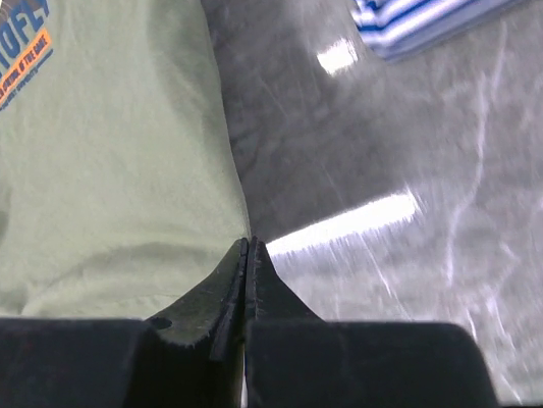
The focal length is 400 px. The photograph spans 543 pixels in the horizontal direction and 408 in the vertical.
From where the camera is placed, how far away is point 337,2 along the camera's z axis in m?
0.201

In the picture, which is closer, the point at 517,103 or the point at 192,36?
the point at 517,103

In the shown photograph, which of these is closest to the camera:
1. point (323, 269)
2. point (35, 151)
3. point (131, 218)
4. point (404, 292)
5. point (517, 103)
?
point (517, 103)

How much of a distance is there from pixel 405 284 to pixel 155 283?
0.170 m

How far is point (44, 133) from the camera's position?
1.073 feet

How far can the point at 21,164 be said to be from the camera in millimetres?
357

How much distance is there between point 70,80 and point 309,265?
0.222 m

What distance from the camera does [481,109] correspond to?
0.188 meters

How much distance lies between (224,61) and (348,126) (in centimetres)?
8.6

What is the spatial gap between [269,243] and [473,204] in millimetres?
126

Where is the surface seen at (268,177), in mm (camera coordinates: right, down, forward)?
(-2, -16, 253)

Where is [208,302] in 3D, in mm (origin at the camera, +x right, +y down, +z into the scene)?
(-14, 21, 87)

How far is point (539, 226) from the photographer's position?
0.193 metres

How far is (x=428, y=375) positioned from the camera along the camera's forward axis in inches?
1.22

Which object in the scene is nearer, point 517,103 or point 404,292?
point 517,103

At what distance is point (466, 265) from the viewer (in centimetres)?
21.5

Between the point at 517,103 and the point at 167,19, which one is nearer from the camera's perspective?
the point at 517,103

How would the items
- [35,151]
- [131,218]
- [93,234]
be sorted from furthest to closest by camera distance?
1. [35,151]
2. [93,234]
3. [131,218]

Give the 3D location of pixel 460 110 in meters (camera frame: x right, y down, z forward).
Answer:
(0.091, -0.045, 0.192)

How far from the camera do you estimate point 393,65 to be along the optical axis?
198 millimetres

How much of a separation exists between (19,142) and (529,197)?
1.268ft

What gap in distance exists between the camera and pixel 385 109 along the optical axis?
0.207 meters

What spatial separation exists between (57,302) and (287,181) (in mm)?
244
